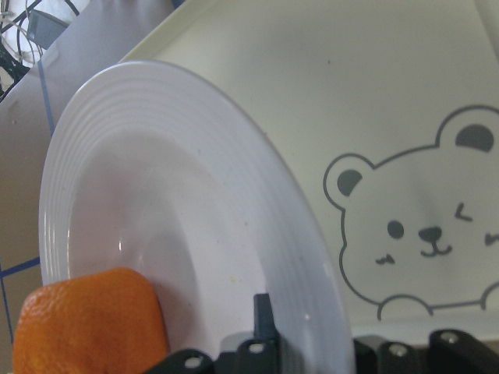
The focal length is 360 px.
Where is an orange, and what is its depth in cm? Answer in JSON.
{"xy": [94, 323], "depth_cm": 19.8}
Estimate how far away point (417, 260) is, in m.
0.20
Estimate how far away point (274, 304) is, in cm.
11.9
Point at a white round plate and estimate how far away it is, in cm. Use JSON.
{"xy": [165, 186], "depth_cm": 18.9}
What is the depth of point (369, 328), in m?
0.22
